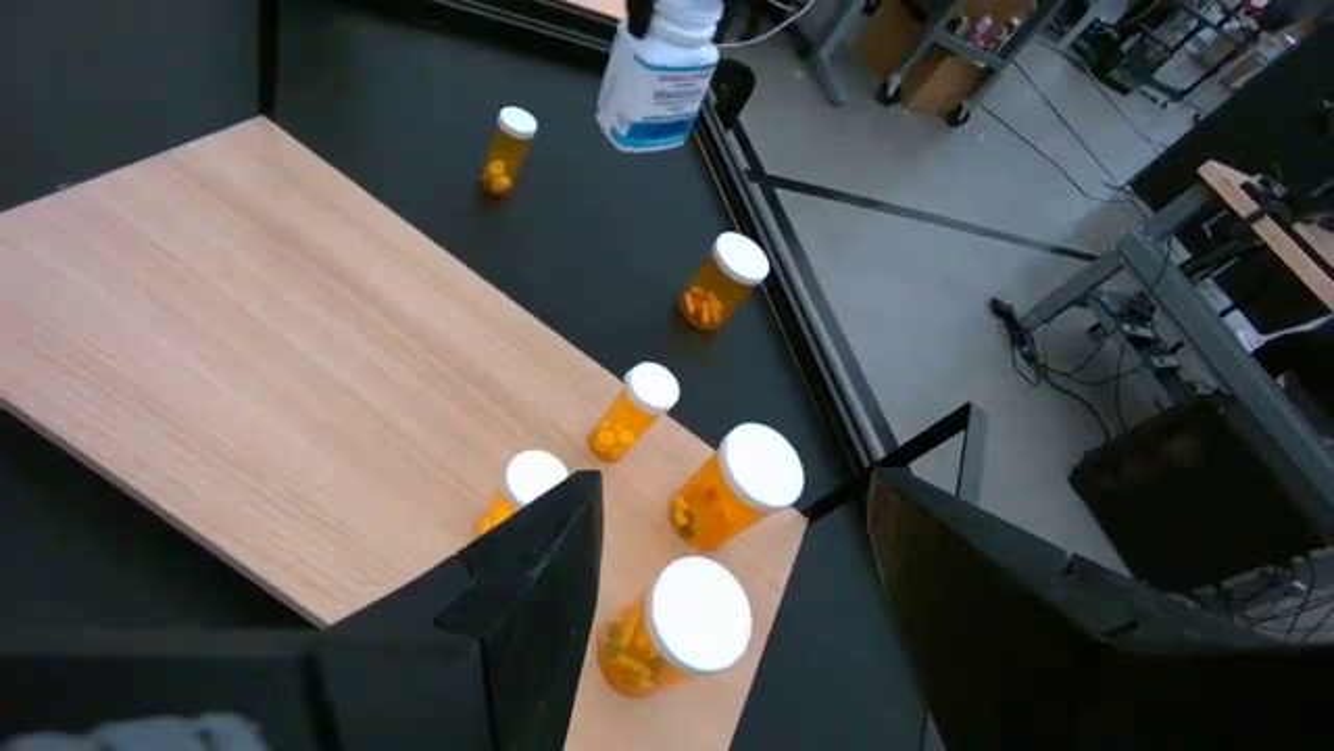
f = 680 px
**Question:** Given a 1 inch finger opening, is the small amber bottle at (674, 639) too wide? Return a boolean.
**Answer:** true

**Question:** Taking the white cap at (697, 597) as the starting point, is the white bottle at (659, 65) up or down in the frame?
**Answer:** up

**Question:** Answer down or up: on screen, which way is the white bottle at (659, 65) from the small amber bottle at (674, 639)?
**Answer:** up

